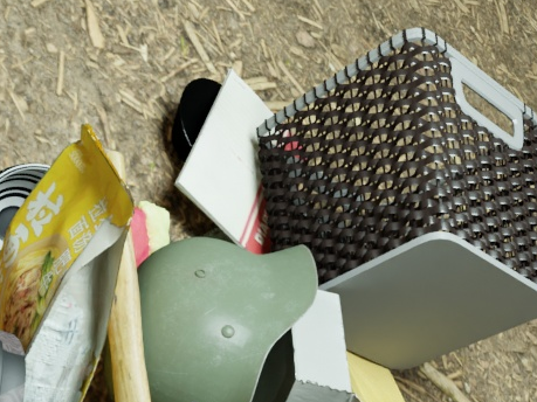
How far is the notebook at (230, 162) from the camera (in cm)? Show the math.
Opposite edges: (233, 71), (228, 237)
Real size ≈ 19.2 cm
Size in the image = √((233 − 228)² + (237 − 71)²) = 166 px
Focal length ≈ 1070 px
Distance from the camera = focal length × real size ÷ size in the image = 1070 × 19.2 ÷ 166 = 123.8 cm
